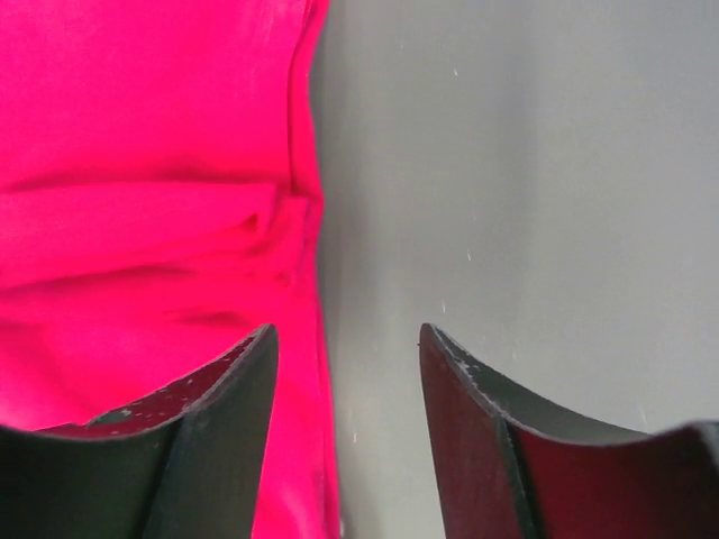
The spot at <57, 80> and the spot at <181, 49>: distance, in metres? ~0.057 metres
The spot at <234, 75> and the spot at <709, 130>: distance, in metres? ~0.220 metres
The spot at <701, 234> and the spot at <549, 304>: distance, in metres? ~0.078 metres
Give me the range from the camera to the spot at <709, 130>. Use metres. ~0.202 metres
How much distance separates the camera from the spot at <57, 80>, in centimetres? ~19.5 centimetres
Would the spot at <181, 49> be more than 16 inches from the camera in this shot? no
